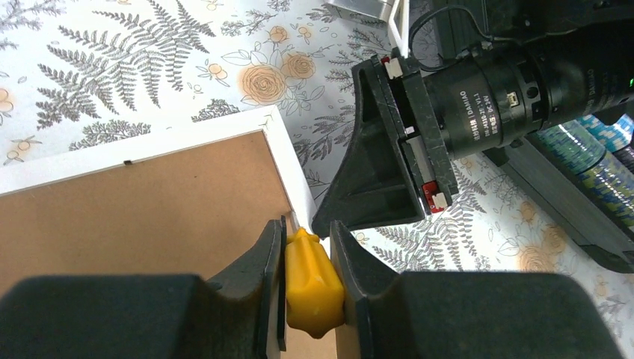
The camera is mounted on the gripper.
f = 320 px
Q: Depth estimate for the point at (242,109), please. I need it in centimetres. No need to be exact.
A: 28
Q: Range to the point at (426,204), in centimetres? No need to be exact.
A: 20
Q: Distance of the point at (194,33) from the lens, in centimetres? No need to be exact.
A: 29
Q: Compute the depth of the point at (588,169) in camera coordinates. I need it in centimetres. No need to be exact.
A: 28
Q: Now determine: the point at (197,199) or the point at (136,51), which is farther from the camera?
A: point at (136,51)
Q: What's the range from the camera to the point at (250,224), in centimetres? No need to be exact.
A: 23
Q: Roughly how far is the point at (197,199) from the point at (194,33) in the actual scene, in centimetres? No need to be exact.
A: 16
